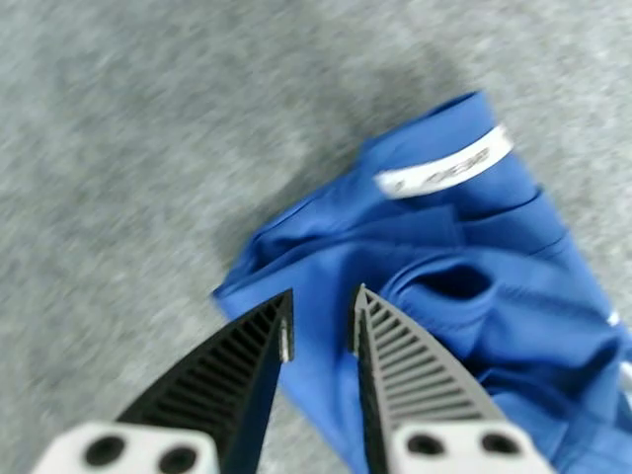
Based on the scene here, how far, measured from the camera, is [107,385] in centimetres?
17.5

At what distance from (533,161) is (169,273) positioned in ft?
0.524

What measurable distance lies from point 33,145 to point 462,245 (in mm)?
164

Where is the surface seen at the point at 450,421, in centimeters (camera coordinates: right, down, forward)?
(2.4, 3.3, 8.1)

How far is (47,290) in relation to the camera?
171 mm

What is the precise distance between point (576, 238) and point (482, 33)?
9.8cm

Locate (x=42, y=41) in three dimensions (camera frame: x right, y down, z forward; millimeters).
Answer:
(-103, -74, 168)

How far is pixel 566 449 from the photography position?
15.0cm

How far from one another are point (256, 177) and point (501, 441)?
130mm

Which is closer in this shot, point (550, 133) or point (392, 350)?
point (392, 350)

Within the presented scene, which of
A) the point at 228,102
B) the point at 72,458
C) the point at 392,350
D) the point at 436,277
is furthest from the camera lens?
the point at 228,102

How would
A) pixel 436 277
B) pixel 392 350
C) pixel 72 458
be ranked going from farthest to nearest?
pixel 436 277 → pixel 392 350 → pixel 72 458

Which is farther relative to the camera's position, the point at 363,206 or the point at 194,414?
the point at 363,206

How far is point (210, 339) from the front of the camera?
0.345ft

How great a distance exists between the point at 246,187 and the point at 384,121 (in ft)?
0.207

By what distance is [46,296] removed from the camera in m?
0.171

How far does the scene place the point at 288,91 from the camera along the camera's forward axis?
17.9cm

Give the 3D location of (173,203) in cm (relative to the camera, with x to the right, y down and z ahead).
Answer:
(-5.6, -1.3, 17.5)

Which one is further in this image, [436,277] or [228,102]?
[228,102]

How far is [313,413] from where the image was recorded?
0.161 m

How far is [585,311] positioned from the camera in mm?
155

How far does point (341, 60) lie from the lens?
18.2 centimetres

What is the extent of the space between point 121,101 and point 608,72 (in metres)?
0.206
